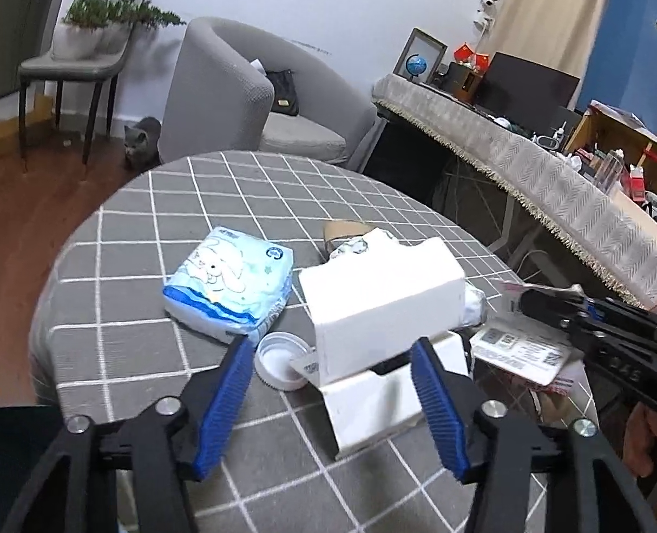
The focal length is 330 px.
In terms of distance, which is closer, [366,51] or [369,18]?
[369,18]

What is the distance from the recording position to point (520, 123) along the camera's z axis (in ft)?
4.178

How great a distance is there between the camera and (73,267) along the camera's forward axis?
14.9 cm

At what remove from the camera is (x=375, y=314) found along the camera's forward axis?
12.7cm

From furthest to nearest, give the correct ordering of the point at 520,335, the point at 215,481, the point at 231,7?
the point at 231,7, the point at 520,335, the point at 215,481

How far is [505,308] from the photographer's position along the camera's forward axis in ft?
0.705

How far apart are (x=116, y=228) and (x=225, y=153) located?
182mm

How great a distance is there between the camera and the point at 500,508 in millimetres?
43

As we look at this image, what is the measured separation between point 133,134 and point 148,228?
1.182m

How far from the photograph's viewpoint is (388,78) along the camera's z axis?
1.514 metres

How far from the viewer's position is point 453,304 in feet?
0.468

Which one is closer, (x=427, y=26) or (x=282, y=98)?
(x=282, y=98)

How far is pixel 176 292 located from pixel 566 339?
228mm

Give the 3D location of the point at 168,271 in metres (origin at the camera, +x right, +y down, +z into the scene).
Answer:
(-0.096, 0.004, 0.182)

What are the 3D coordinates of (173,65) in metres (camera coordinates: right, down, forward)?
(-0.718, -0.919, 1.204)

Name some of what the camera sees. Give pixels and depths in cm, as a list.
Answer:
- white lid (279, 363): 15.7 cm
- blue tissue pack (228, 286): 17.5 cm

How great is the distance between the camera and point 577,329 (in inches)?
5.80

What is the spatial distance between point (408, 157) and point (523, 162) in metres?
0.816
